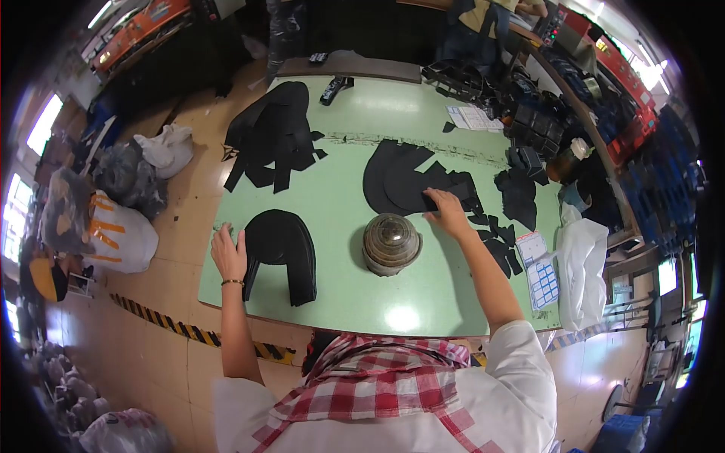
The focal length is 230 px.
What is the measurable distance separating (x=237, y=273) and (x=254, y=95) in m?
2.065

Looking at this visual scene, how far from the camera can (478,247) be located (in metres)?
0.423

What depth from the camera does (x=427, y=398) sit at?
0.213m

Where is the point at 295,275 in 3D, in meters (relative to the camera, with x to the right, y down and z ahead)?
(-0.133, 0.076, 0.507)

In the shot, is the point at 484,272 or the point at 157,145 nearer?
the point at 484,272

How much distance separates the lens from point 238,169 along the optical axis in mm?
610

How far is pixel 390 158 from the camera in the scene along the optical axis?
0.618 metres

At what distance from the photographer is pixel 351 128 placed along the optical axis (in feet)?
2.174

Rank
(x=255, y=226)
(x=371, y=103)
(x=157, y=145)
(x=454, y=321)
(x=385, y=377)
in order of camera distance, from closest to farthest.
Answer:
(x=385, y=377)
(x=454, y=321)
(x=255, y=226)
(x=371, y=103)
(x=157, y=145)

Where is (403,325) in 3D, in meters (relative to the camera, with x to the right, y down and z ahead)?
(0.107, 0.188, 0.488)

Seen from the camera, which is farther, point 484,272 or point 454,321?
point 454,321

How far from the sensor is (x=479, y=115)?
67.3cm

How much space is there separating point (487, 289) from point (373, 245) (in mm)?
232

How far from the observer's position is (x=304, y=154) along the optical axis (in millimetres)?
630

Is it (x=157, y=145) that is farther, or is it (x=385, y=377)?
(x=157, y=145)

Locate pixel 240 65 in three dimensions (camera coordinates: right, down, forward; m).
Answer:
(-1.199, -1.837, 1.680)

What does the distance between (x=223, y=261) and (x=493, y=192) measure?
72.8 centimetres

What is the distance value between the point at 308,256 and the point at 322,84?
2.200ft

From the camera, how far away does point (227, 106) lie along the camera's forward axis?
166.3 cm

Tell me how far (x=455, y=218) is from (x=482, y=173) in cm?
26.7

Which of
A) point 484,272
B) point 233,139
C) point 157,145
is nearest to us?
point 484,272

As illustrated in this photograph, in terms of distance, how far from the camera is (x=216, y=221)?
22.43 inches

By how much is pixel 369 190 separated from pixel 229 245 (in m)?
0.363
